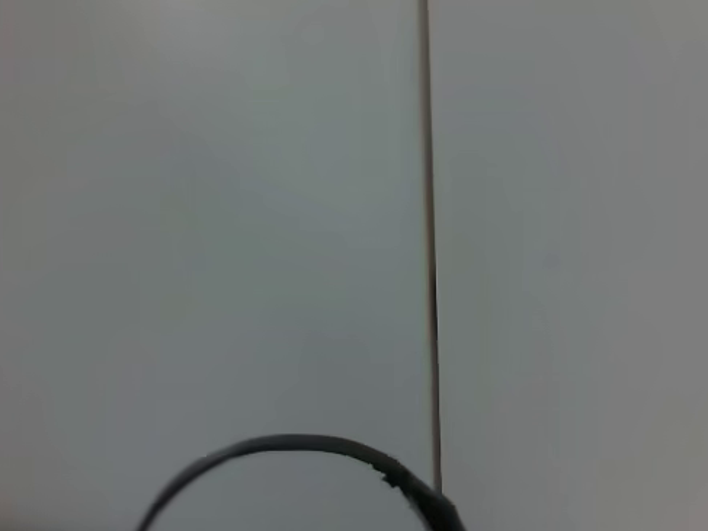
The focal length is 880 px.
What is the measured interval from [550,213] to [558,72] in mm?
87

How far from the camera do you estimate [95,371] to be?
2.197 feet

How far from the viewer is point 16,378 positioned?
0.69m

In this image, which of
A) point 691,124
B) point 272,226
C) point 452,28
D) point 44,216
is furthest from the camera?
point 44,216

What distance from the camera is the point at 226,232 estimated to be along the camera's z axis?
0.63m

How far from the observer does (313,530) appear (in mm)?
616

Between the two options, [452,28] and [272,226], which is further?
[272,226]

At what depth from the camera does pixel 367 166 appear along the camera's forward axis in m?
0.59

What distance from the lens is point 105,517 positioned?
67.0cm

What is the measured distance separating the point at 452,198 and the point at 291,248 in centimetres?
12.1

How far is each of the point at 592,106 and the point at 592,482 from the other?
230mm

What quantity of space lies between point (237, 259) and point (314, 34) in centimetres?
16.7

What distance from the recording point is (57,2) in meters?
0.67

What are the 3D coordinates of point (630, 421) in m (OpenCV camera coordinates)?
(0.167, 0.094, 0.537)

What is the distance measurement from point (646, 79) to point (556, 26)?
64mm

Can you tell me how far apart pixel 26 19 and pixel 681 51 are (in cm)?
47.8

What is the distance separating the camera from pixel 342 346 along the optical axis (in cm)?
60.4

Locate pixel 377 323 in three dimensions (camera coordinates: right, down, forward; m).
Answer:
(0.016, 0.039, 0.596)

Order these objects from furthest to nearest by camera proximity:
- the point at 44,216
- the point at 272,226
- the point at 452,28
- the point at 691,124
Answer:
the point at 44,216, the point at 272,226, the point at 452,28, the point at 691,124

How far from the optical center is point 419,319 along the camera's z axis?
1.919 ft

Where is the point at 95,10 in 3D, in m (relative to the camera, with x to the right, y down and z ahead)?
(-0.194, -0.191, 0.663)

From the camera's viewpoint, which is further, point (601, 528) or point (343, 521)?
point (343, 521)

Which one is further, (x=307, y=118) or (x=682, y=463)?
(x=307, y=118)
